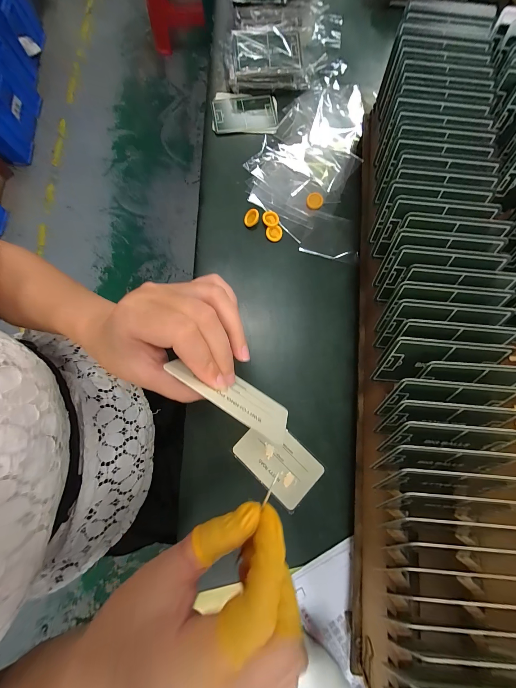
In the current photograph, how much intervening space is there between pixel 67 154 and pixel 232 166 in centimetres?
143.0

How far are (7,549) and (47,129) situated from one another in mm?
1738

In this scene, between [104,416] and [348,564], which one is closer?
[348,564]

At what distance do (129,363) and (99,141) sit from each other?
1646 millimetres

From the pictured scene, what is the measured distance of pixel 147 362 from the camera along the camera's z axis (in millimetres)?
171

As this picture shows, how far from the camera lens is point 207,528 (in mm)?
155

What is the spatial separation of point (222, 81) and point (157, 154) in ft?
3.74

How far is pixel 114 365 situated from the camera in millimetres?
184

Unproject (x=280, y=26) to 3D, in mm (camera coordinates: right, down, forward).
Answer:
(29, -400, 305)

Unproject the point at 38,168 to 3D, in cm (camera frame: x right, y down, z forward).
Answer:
(-103.8, -83.7, 116.6)

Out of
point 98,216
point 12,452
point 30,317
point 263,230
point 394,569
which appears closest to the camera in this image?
point 12,452

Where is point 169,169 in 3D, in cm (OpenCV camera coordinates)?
(-42.8, -85.0, 119.2)

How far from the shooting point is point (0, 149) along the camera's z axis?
107.5 cm

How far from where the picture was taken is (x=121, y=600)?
0.15m

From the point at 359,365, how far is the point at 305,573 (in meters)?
0.21

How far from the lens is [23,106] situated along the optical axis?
3.637 feet

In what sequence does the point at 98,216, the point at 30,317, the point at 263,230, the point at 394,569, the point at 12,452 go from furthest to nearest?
the point at 98,216 → the point at 263,230 → the point at 30,317 → the point at 394,569 → the point at 12,452

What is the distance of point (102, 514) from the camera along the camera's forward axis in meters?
0.32

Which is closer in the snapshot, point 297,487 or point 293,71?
point 297,487

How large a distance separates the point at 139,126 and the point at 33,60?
59.3 cm

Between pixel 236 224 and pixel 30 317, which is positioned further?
pixel 236 224

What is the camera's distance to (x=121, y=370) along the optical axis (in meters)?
0.18

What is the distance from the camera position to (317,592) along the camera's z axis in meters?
0.25
